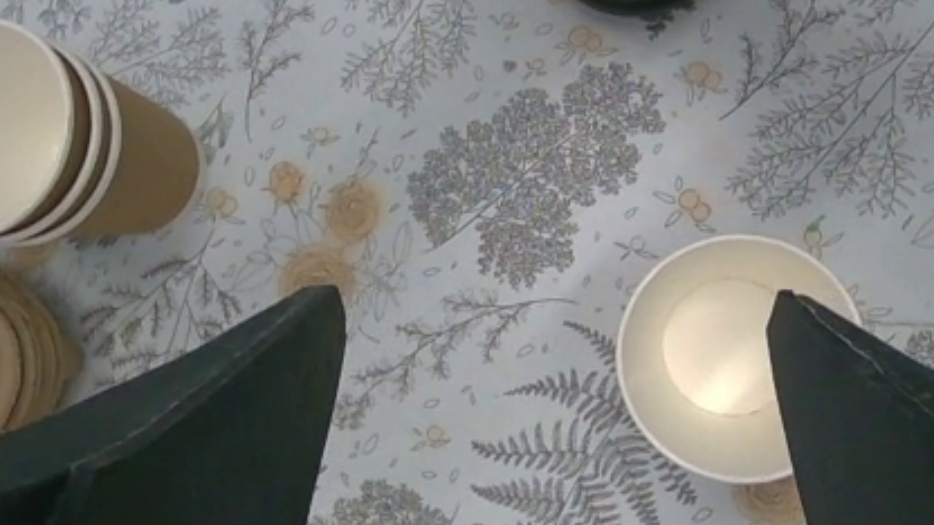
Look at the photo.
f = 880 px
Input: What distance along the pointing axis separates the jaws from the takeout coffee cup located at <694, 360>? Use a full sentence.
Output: The takeout coffee cup located at <694, 360> lies ahead of the gripper tips, along the gripper axis, by 12.1 cm.
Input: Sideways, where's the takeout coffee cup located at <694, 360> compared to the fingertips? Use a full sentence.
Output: The left-right offset of the takeout coffee cup located at <694, 360> with respect to the end effector is 6.0 cm to the right.
